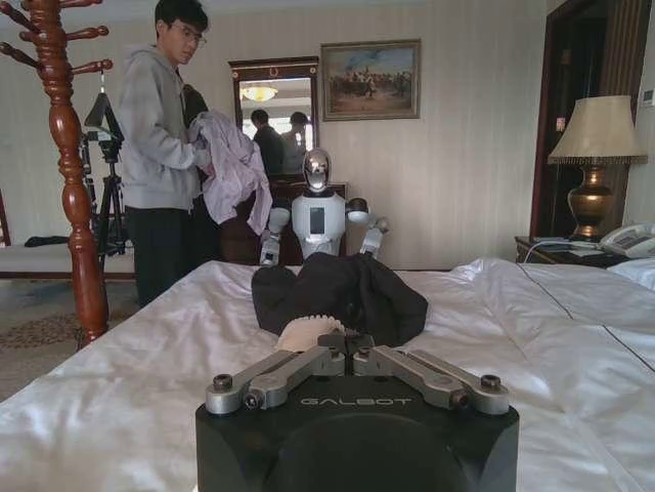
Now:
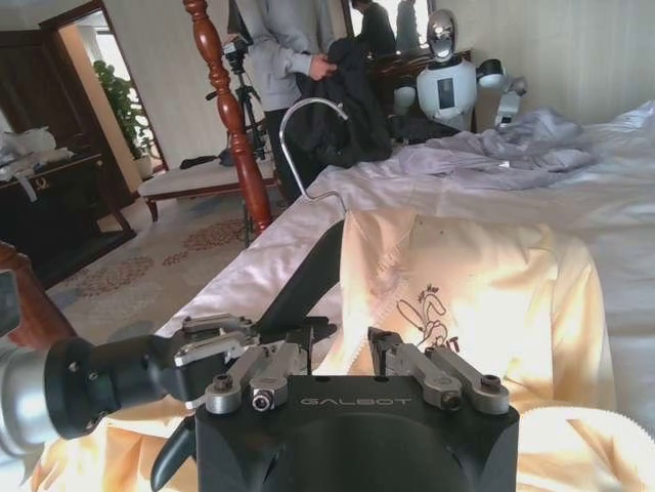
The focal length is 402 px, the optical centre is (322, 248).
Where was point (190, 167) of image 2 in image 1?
[38, 246]
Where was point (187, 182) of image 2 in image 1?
[25, 264]
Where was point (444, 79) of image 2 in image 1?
[316, 208]
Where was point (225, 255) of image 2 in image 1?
[51, 358]
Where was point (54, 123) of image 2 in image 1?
out of view
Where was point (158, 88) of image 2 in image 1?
[19, 155]
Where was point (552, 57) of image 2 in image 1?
[411, 203]
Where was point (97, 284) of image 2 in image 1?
out of view
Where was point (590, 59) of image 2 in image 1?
[439, 211]
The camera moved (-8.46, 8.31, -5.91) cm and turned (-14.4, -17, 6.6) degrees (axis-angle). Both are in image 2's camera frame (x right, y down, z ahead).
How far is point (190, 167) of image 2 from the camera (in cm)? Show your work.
Match in image 1: (38, 246)
Lens distortion: small
Without the rotation = (38, 246) rotated by (14.4, 17, -6.6) degrees = (182, 173)
Parallax in x = 182 - 190 = -8 px, too small to triangulate
Depth ≈ 411.1 cm
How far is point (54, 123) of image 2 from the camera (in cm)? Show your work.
Match in image 1: out of view, so can't triangulate
Depth ≈ 424.9 cm
